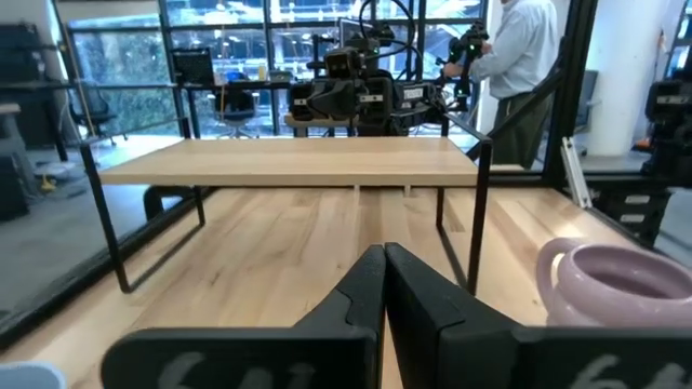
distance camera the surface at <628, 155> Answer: That's 3.7 m.
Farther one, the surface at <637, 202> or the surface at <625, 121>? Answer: The surface at <625, 121> lies farther out.
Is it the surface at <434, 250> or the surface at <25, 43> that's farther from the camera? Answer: The surface at <25, 43> lies farther out.
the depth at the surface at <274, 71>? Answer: The camera is 3.6 m from the surface at <274, 71>.
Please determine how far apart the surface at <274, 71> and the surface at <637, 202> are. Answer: Looks like 3.4 m.
